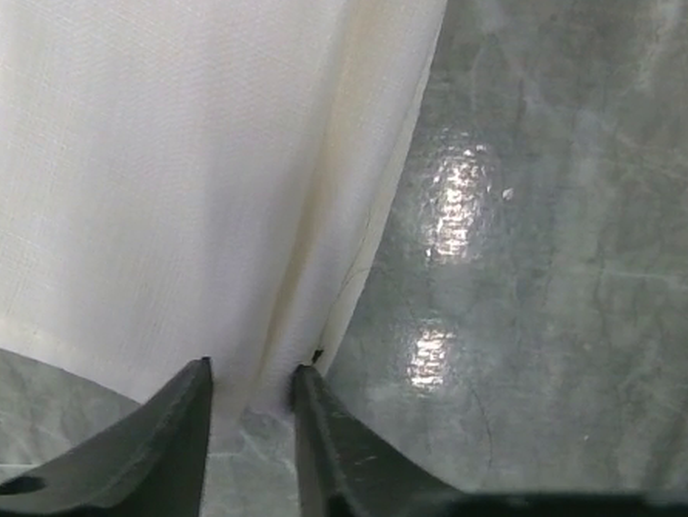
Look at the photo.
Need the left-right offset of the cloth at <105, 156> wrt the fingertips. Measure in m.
0.037 m to the left

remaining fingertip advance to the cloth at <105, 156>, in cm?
4.1 cm

